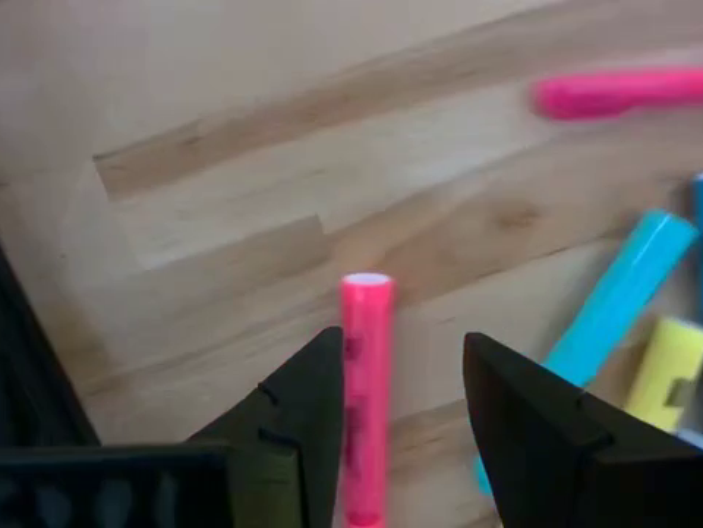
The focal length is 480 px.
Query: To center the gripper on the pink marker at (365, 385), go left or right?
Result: Easy: left.
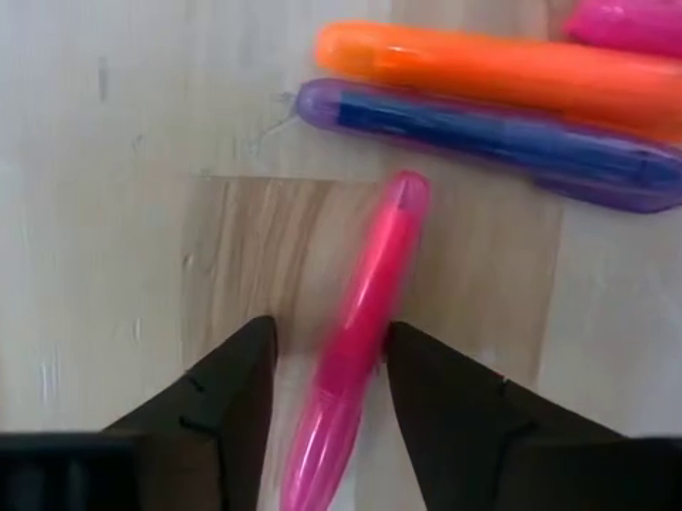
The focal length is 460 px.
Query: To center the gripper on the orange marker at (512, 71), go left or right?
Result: Easy: right.
